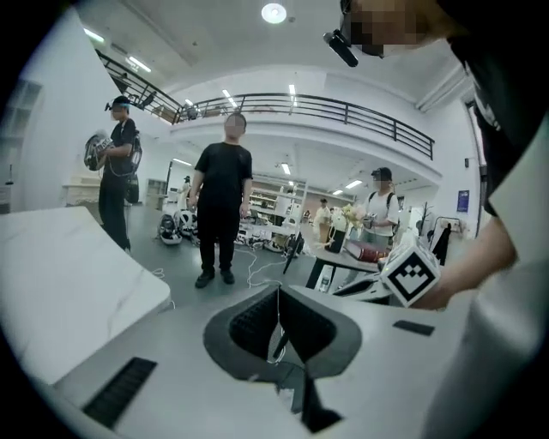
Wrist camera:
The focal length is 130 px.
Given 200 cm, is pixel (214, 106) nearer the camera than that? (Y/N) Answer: N.
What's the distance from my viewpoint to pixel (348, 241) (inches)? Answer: Approx. 23.8 in.
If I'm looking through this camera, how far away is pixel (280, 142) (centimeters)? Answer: Approx. 295.8 cm.
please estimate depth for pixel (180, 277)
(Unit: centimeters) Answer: Approx. 109.6 cm.
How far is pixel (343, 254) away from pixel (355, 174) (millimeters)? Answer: Approx. 4663 mm.
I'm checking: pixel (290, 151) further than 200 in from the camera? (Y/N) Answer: N.
